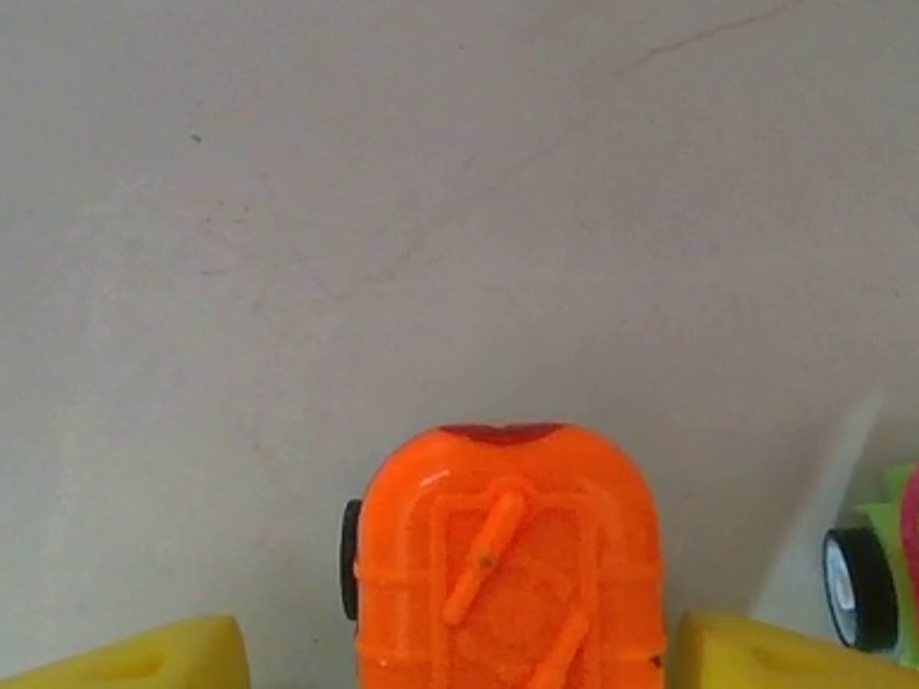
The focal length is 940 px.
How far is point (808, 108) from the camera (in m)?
0.11
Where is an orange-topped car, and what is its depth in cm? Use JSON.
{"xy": [502, 571], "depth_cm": 7.3}
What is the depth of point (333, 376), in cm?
11.4
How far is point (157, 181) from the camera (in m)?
0.12
